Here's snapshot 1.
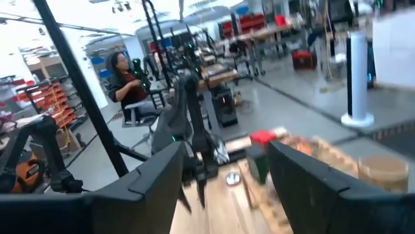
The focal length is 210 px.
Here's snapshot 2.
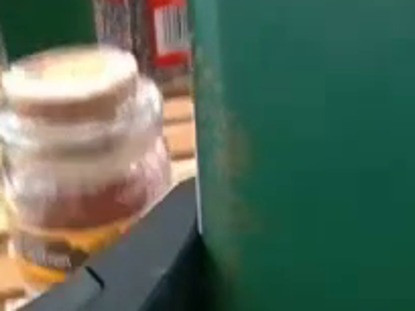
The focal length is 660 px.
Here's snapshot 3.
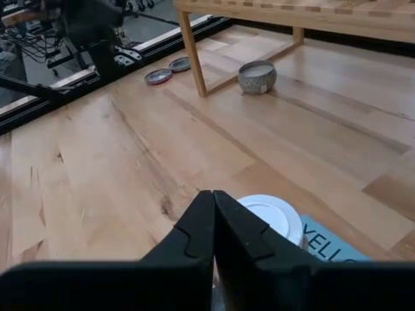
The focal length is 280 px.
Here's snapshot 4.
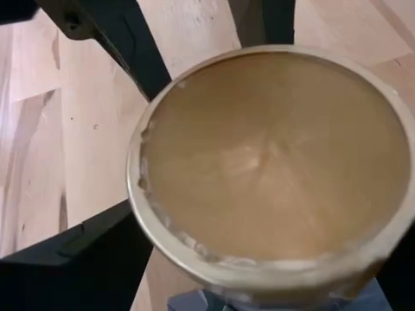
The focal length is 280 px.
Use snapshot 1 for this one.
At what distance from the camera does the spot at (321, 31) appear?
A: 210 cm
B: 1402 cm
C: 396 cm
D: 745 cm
C
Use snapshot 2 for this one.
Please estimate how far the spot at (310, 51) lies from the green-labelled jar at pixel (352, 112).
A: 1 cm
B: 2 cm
A
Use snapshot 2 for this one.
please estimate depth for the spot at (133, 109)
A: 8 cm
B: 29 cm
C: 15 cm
C
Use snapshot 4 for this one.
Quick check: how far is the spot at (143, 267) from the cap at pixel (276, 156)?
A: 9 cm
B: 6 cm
B
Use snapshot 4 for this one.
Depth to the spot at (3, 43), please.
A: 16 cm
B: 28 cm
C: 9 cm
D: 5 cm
B
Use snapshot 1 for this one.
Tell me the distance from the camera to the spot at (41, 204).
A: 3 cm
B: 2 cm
A
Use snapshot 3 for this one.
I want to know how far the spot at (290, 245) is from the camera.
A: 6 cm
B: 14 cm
A
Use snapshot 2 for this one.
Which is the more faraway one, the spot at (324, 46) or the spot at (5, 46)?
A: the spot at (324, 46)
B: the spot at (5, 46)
B
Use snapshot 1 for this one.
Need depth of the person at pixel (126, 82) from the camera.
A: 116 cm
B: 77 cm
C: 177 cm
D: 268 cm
D
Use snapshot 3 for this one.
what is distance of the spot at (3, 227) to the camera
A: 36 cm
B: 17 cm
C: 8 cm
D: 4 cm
A
